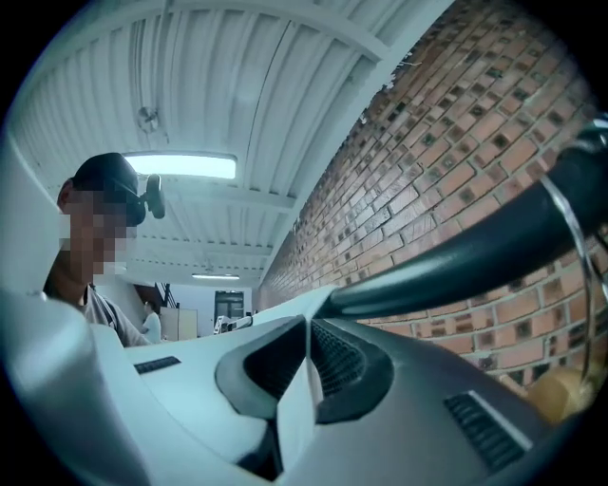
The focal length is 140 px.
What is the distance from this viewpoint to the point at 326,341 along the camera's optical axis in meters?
0.086

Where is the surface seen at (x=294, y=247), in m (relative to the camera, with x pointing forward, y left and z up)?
(1.491, 0.149, -0.018)

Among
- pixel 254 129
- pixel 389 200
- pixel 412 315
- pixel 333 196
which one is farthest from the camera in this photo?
pixel 254 129

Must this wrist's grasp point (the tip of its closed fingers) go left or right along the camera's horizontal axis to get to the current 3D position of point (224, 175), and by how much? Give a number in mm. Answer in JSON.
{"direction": "left", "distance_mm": 627}

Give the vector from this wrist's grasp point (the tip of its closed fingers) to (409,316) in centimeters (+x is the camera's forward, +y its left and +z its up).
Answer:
(27.7, -33.7, -17.8)

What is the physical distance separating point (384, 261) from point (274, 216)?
188.1 centimetres

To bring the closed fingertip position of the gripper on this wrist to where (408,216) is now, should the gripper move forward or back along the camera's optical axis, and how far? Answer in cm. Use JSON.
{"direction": "forward", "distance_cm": 32.4}

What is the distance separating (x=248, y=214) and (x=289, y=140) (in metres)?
1.213

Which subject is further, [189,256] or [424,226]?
[189,256]

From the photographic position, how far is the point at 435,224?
0.342m

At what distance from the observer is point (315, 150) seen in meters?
1.281

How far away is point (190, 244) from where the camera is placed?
7.773ft

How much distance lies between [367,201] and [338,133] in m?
0.641

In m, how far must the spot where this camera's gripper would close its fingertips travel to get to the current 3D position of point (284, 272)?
1.692

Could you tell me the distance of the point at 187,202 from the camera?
1560 mm

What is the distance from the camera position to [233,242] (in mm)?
2640

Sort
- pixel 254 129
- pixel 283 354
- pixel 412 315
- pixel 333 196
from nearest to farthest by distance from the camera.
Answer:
pixel 283 354 < pixel 412 315 < pixel 333 196 < pixel 254 129

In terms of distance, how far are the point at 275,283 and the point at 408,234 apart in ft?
6.921

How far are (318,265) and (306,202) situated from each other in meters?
0.619

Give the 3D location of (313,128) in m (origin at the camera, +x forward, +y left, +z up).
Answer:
(1.080, -0.042, 1.049)

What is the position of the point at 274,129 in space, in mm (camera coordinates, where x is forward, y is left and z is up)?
(1045, 301, 1020)

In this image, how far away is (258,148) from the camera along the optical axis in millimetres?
1182

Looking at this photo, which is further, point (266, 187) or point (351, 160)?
point (266, 187)

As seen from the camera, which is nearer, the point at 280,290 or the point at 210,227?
the point at 280,290

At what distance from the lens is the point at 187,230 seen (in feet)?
6.769

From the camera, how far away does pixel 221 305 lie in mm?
4716

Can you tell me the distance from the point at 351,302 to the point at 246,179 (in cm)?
175.8
